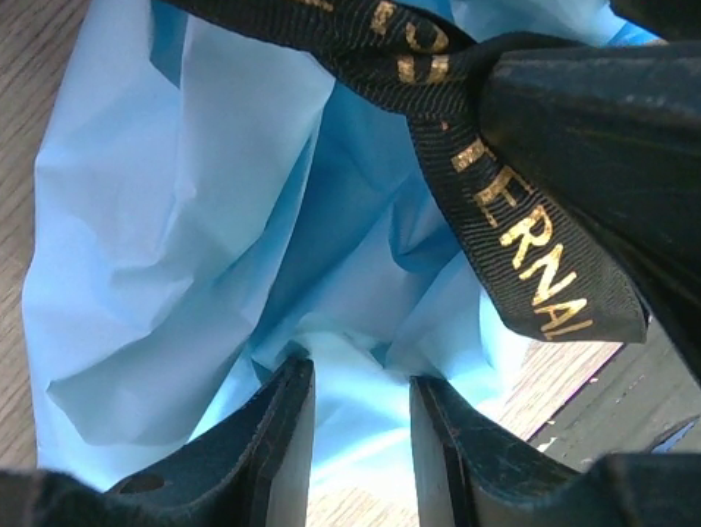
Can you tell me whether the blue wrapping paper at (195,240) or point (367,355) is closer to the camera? the blue wrapping paper at (195,240)
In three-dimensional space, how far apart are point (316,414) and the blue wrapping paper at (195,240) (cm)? 7.3 centimetres
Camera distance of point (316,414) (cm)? 14.7 centimetres
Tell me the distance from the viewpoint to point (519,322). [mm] 98 millimetres
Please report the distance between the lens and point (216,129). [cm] 8.2 centimetres
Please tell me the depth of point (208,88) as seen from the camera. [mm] 80 millimetres
